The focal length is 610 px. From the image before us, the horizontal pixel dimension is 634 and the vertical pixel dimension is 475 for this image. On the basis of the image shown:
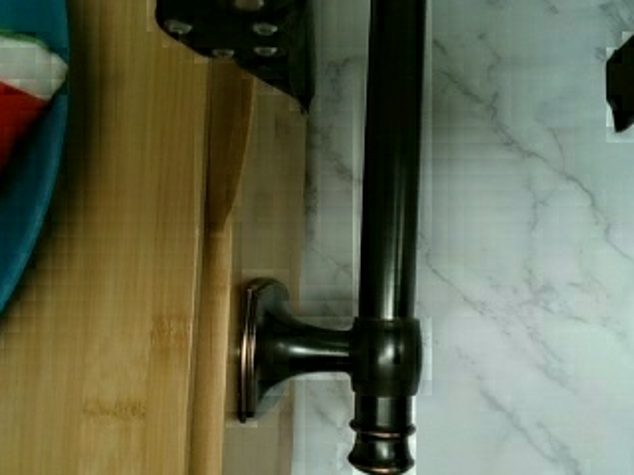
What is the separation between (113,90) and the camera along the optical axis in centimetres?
20.5

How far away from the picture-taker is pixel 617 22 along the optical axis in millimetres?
293

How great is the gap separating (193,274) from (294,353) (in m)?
0.051

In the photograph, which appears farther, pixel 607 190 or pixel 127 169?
pixel 607 190

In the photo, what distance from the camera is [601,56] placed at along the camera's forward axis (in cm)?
29.4

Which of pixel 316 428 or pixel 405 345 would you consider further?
pixel 316 428

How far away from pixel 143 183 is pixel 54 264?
41mm

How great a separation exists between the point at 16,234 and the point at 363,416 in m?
0.132

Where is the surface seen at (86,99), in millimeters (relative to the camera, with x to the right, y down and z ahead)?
(-77, -46, 207)

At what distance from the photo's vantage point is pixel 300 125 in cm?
29.0

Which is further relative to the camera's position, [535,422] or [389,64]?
[535,422]

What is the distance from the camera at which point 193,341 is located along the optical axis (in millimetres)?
198

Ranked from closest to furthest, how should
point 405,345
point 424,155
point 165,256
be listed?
point 165,256
point 405,345
point 424,155

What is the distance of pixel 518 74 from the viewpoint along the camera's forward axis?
0.303 meters

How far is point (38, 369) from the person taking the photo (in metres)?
0.208

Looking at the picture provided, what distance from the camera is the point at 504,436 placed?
299 mm

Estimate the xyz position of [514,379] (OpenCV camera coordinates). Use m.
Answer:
(0.097, 0.070, 0.299)

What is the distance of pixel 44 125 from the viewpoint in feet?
0.621

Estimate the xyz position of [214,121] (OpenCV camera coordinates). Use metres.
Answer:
(-0.035, -0.039, 0.209)

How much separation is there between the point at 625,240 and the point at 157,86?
22.4 cm

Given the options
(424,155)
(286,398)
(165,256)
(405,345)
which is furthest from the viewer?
(424,155)

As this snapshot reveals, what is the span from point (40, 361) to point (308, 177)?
165 mm

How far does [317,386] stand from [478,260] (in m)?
0.104
